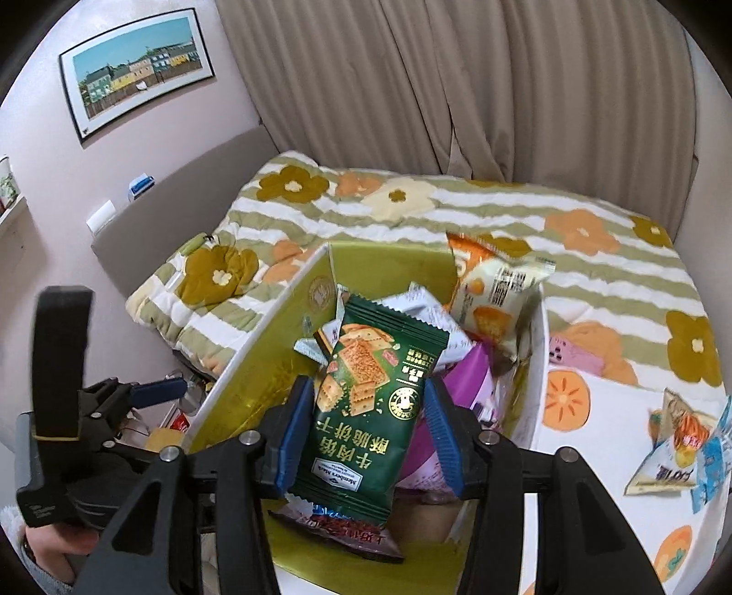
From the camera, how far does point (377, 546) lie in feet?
0.516

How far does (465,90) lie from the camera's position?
0.779 m

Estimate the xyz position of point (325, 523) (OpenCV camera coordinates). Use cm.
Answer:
(-3.2, 16.0, 17.0)

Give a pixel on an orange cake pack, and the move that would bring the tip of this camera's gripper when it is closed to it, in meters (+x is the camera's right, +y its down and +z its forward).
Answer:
(498,298), offset (0.105, -0.049, 0.082)

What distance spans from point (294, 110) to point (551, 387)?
1.532 metres

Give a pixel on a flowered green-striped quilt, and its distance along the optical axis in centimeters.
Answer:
(571, 219), 71.6 centimeters

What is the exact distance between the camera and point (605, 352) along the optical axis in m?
0.436

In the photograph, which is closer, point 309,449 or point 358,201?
point 309,449

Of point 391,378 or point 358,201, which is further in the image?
point 358,201

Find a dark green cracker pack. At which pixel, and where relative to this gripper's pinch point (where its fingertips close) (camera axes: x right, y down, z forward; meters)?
(370,403), offset (0.000, 0.002, -0.014)

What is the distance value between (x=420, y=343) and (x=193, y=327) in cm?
81.5

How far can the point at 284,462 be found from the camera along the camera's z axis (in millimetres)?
72

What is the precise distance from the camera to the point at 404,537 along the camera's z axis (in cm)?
19.9

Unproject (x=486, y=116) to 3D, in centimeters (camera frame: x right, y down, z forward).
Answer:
(48.2, -79.7, 86.1)

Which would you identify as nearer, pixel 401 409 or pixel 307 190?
pixel 401 409

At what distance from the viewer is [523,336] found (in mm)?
234

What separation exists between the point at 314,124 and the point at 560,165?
1.177 meters

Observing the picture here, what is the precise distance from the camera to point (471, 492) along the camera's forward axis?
64 mm

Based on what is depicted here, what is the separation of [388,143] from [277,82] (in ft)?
2.214

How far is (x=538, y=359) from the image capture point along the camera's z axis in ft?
0.627
